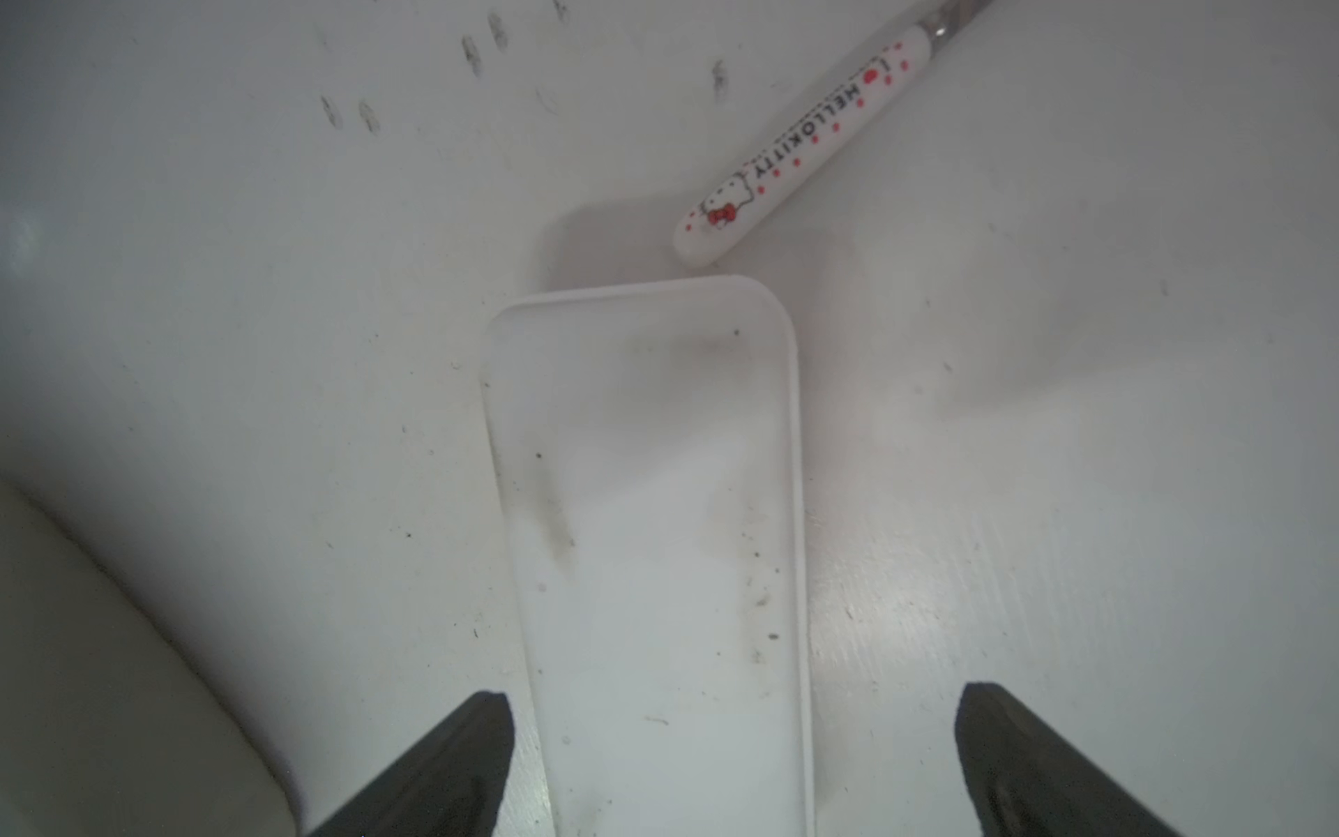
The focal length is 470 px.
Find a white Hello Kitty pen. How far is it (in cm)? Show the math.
Location: (781, 159)
Edge pixels: (813, 105), (846, 143)
Size in pixels = sqrt((846 - 813)^2 + (143 - 105)^2) = 50 px
True size ≈ 1.4 cm
Distance from the camera = focal length * true size / size in pixels = 470 * 1.4 / 50 = 13.2 cm
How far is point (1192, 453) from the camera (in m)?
0.14
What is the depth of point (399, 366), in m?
0.18
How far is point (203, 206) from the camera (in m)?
0.17
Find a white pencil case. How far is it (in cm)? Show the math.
Location: (651, 506)
Edge pixels: (512, 565), (804, 554)
Size in pixels = sqrt((804 - 512)^2 + (565 - 554)^2) = 292 px
True size ≈ 9.0 cm
Distance from the camera = focal length * true size / size in pixels = 470 * 9.0 / 292 = 14.5 cm
